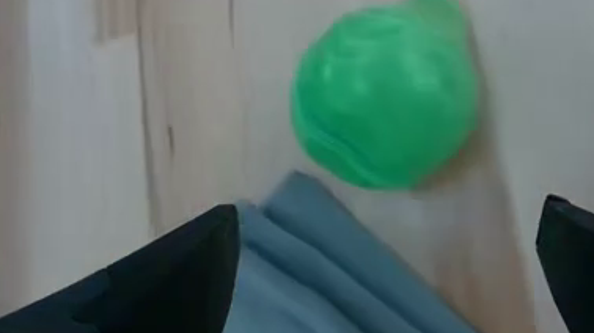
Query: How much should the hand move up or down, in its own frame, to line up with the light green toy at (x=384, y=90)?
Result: 0.9 inches up
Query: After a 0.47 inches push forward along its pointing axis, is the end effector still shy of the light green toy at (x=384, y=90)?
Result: yes
